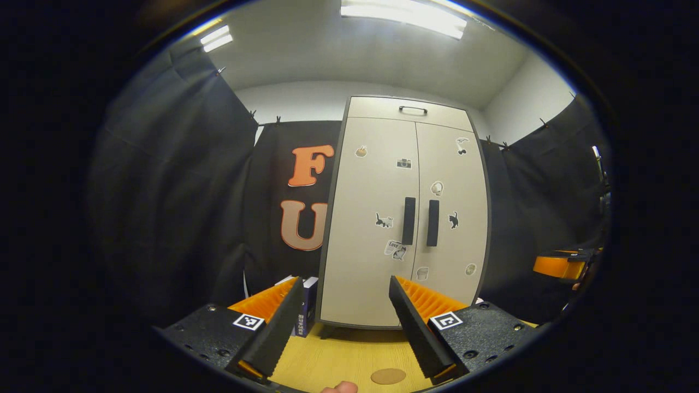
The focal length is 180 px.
Depth of point 434,263 from the viewer? Tell me briefly.
It's about 445 millimeters away.
How much is the distance from point 318,259 to point 419,127? Tell me briefly.
Close to 889 millimeters.
Camera distance of point 324,298? Tell me briefly.
442 millimeters or so.
How far away does point 318,259 sit from the point where this was shot? Tell me briefly.
I'd say 929 millimeters.
